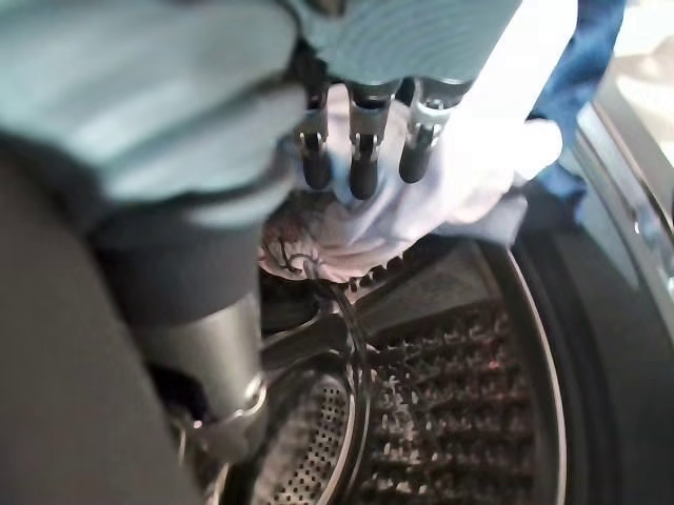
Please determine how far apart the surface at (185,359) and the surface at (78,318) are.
2.7 centimetres.

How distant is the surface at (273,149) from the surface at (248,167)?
1.6 centimetres.

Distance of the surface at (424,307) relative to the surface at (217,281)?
45.7 centimetres.

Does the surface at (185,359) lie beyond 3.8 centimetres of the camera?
Yes.

